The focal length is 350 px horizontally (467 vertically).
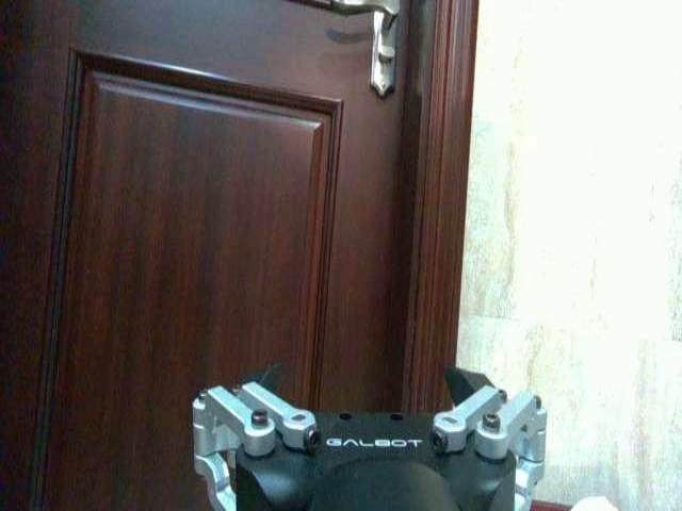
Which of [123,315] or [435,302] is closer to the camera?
[435,302]

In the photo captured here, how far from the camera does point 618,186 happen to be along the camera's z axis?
0.580m

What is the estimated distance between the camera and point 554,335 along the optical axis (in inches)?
21.81

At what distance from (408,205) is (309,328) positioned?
0.224 metres

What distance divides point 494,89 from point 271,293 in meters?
0.435

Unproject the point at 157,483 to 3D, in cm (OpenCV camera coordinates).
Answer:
(-29.8, 26.5, 55.3)

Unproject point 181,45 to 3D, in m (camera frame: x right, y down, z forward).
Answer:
(-0.265, -0.263, 0.564)

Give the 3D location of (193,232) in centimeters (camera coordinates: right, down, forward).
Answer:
(-24.6, -3.5, 56.5)

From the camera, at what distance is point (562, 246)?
56.1 cm

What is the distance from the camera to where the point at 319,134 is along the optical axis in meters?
0.601

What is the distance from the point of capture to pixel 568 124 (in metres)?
0.568

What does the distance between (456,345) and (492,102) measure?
0.953ft

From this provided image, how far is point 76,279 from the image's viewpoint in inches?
21.04

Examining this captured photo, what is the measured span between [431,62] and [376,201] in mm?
187

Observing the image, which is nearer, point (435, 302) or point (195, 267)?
point (435, 302)

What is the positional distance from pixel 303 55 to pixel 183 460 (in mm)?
539

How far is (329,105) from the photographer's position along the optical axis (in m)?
0.604

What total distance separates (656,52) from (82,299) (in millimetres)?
988

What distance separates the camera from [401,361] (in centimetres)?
54.1

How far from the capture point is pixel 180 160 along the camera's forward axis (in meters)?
0.563
